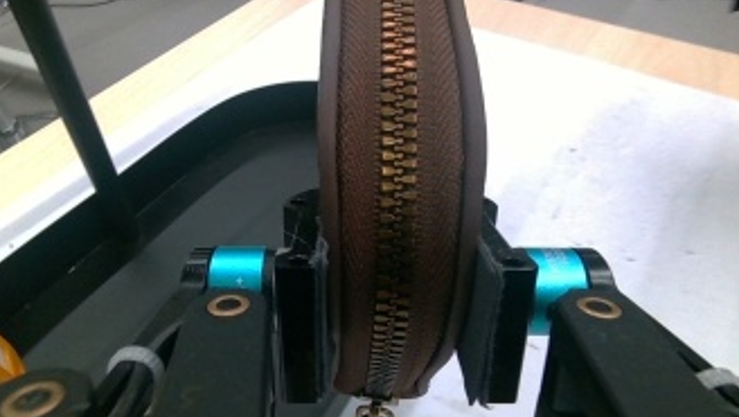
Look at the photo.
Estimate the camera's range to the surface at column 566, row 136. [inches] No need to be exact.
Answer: approx. 13 inches
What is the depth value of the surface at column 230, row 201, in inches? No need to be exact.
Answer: approx. 11 inches
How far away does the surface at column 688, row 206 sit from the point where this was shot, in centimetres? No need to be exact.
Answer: approx. 29 centimetres
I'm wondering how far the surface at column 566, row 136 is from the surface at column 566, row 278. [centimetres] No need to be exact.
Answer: approx. 27 centimetres
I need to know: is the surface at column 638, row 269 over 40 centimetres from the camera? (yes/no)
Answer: no
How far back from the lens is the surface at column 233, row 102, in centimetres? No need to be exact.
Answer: approx. 29 centimetres
